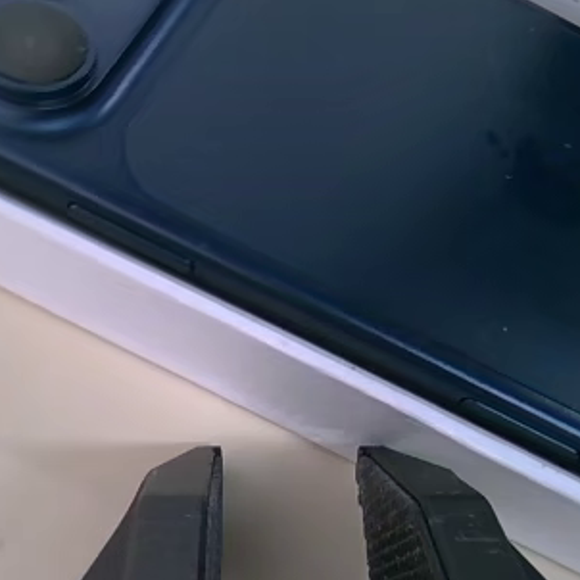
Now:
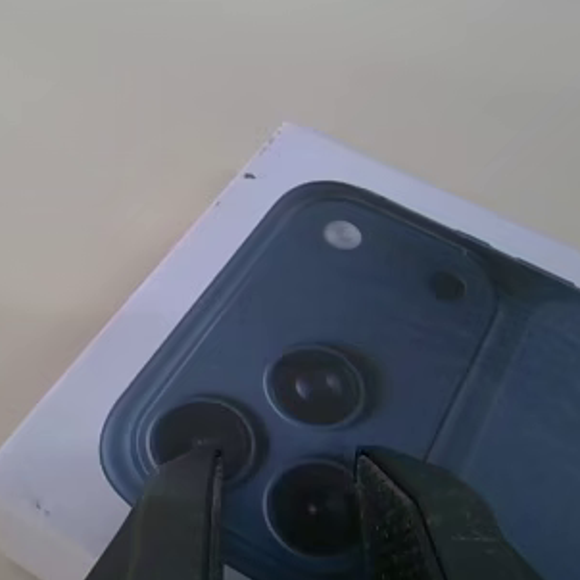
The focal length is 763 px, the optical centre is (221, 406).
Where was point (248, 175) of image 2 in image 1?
out of view
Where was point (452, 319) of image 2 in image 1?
out of view
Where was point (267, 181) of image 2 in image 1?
out of view
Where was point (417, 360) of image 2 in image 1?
out of view
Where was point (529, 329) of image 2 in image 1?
out of view
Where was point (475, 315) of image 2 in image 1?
out of view
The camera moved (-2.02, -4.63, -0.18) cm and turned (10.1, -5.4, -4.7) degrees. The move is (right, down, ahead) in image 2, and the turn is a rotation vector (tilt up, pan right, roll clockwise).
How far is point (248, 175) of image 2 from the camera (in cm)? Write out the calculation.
Same point in image 1: out of view, so can't triangulate
Depth by eye ≈ 14.7 cm
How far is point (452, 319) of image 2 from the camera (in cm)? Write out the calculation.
Same point in image 1: out of view, so can't triangulate
Depth by eye ≈ 12.6 cm
